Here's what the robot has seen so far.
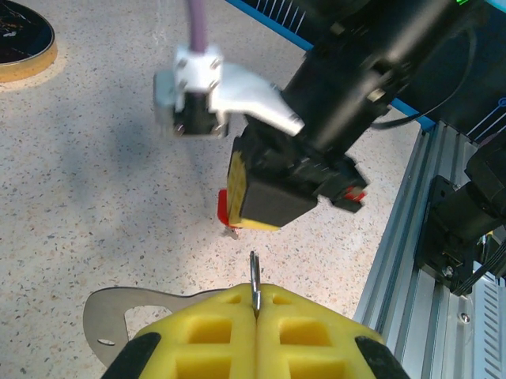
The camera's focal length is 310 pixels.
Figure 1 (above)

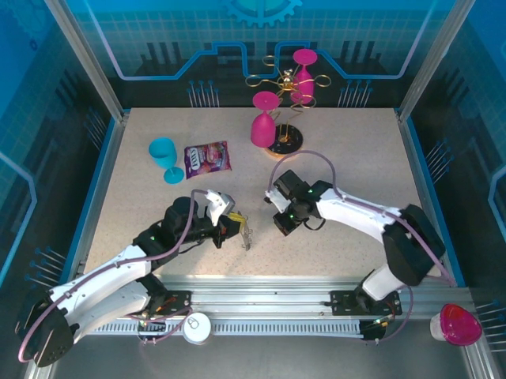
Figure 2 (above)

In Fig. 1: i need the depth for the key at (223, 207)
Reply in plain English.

Estimated at 25.6 cm.

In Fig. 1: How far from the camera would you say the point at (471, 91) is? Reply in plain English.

Close to 58.3 cm.

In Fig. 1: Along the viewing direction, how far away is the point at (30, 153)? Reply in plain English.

Close to 29.2 cm.

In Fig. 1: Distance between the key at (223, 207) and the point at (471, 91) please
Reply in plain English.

Straight line: 58.5 cm.

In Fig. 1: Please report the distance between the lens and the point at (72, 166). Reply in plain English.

I'd estimate 29.8 cm.

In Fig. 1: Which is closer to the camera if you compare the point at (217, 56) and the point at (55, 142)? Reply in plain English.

The point at (217, 56), it seems.

